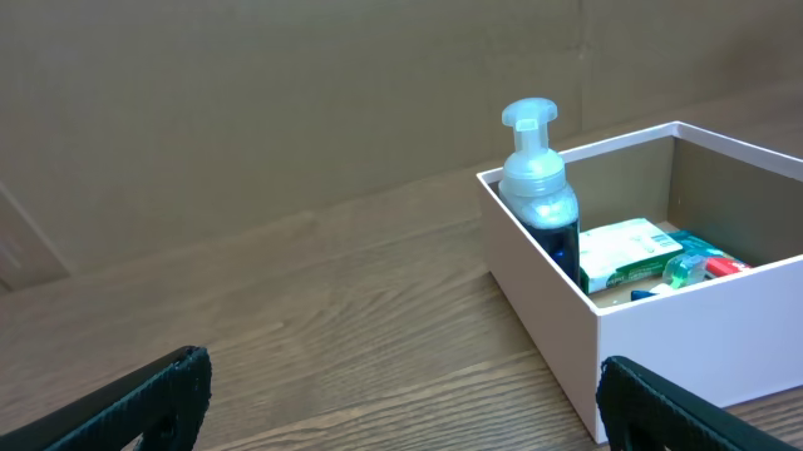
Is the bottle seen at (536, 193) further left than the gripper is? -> no
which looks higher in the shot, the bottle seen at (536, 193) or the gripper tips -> the bottle seen at (536, 193)
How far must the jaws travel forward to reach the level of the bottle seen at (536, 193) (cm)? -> 18.9
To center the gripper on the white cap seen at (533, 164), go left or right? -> right
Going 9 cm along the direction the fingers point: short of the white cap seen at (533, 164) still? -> yes
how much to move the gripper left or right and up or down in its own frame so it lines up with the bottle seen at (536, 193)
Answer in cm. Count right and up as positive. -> (9.1, -3.0)
